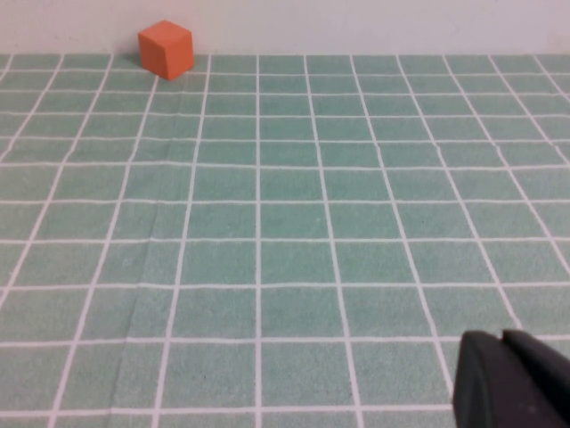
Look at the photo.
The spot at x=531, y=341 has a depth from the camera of 10.6 centimeters.
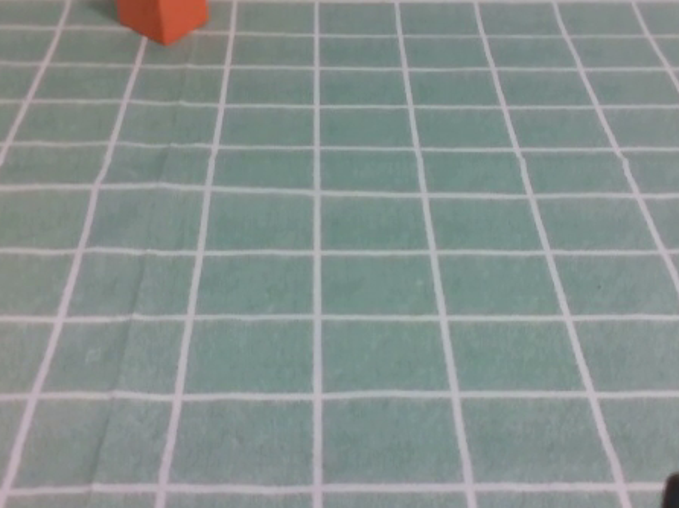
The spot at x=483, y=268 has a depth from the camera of 38.3 centimeters.
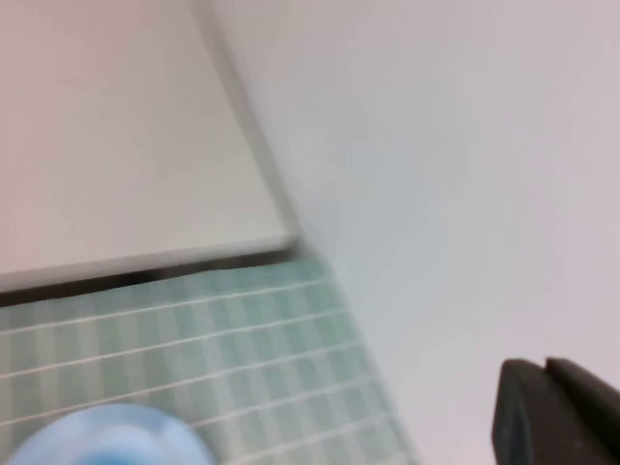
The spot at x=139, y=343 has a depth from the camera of 61.3 centimeters.
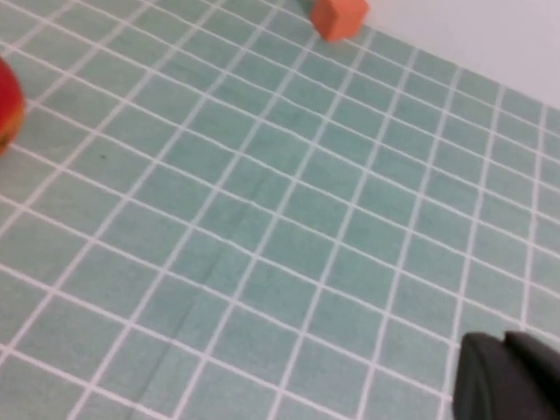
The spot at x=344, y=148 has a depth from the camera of 46.8 centimeters.
